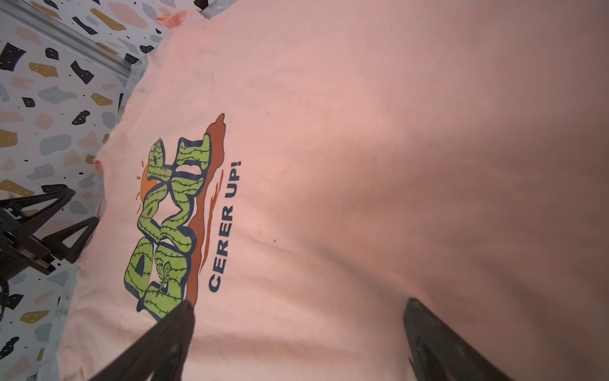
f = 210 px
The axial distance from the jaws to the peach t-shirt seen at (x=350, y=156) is 6.3 centimeters.
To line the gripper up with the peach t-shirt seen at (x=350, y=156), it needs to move 3.2 centimeters right.
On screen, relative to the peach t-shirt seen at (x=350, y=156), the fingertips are lower.
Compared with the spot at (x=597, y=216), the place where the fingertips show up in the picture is lower.
